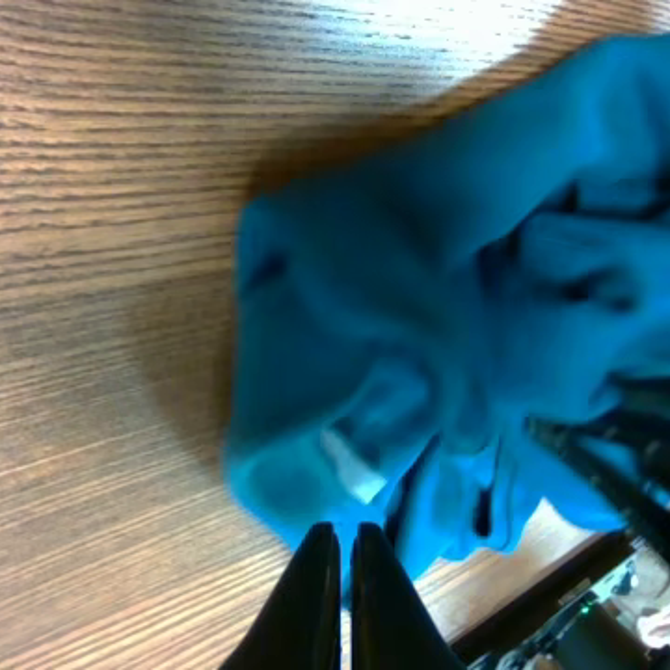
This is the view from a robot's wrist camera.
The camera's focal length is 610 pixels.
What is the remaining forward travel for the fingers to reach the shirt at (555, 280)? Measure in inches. Around 4.3 inches.
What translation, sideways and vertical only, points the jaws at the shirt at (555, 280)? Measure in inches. 2.6 inches to the right / 0.2 inches up.
